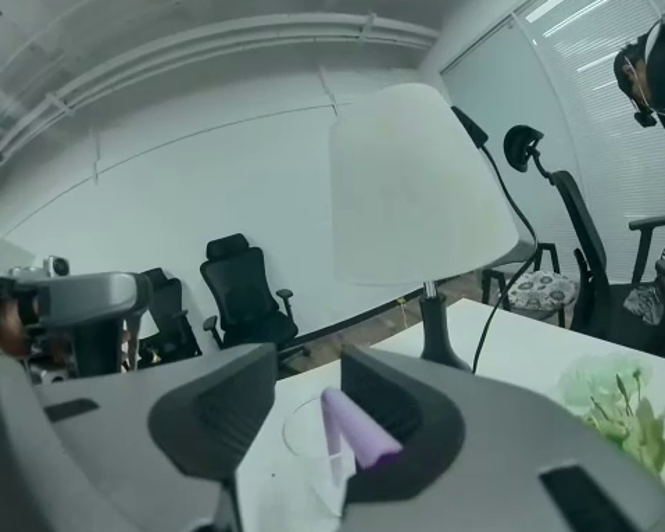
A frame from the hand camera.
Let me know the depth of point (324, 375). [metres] 0.37m from the camera.
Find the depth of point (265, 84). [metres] It's 1.55m away.
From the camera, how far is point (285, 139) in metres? Approximately 1.66m.
